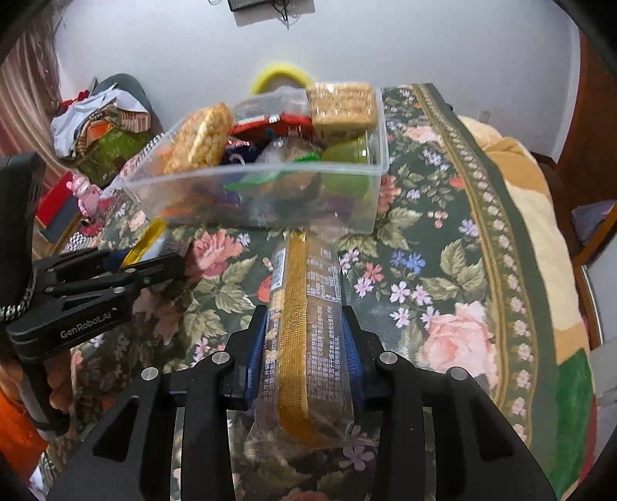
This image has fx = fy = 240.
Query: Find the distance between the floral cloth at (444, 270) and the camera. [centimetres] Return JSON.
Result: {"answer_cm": 14.8}
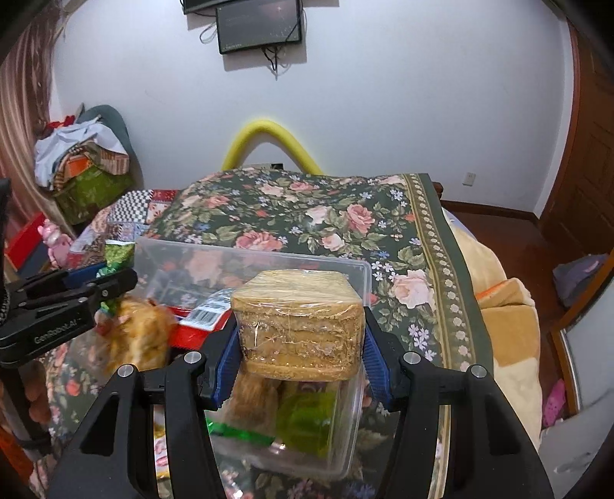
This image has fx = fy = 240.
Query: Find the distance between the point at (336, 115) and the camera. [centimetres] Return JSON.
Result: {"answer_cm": 103.5}
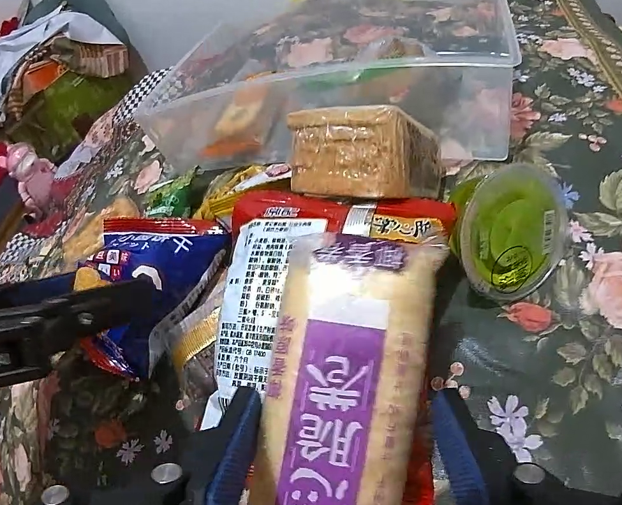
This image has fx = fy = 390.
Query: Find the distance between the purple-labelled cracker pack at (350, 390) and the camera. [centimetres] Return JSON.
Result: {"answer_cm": 9.8}
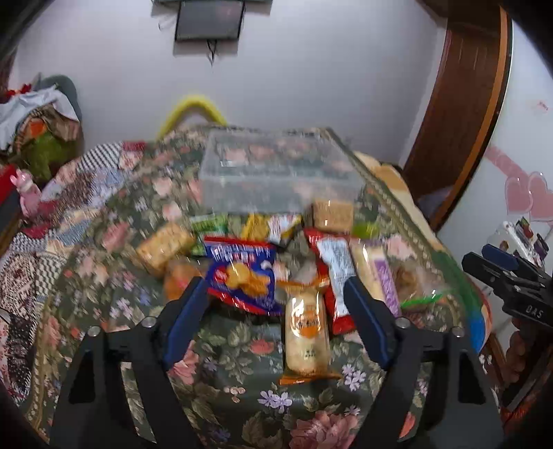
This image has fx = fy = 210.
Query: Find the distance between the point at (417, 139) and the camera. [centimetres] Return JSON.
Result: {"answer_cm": 174.0}
